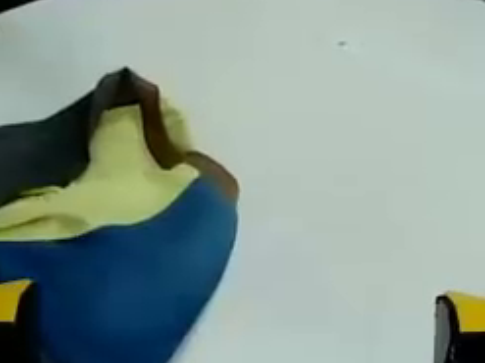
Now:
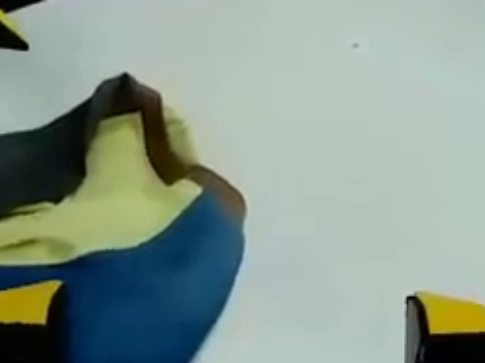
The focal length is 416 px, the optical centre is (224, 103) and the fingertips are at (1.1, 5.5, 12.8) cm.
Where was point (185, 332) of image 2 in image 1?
[183, 304]
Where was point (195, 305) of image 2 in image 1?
[192, 279]
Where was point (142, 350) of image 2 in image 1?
[144, 320]
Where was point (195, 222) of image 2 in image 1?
[192, 203]
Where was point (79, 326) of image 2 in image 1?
[82, 301]
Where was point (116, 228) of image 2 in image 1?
[121, 207]
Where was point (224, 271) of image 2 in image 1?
[220, 248]
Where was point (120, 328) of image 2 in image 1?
[124, 300]
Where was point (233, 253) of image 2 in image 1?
[228, 231]
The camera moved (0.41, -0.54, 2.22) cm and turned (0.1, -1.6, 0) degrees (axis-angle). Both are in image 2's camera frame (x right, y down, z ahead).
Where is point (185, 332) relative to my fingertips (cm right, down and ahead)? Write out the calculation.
In image 1: (183, 304)
Lens distortion: too large to triangulate
Depth ≈ 17.8 cm
Right of the camera ≈ -1.9 cm
Down from the camera ≈ 11.1 cm
Offset = (right, down, depth) - fingertips = (-1.9, 11.1, 17.8) - (1.1, 5.5, 12.8) = (-3.0, 5.6, 5.0) cm
Between the fingers? no
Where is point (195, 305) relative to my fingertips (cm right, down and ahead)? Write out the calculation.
In image 1: (192, 279)
Lens distortion: too large to triangulate
Depth ≈ 19.0 cm
Right of the camera ≈ -1.5 cm
Down from the camera ≈ 10.1 cm
Offset = (right, down, depth) - fingertips = (-1.5, 10.1, 19.0) - (1.1, 5.5, 12.8) = (-2.6, 4.6, 6.2) cm
Between the fingers? no
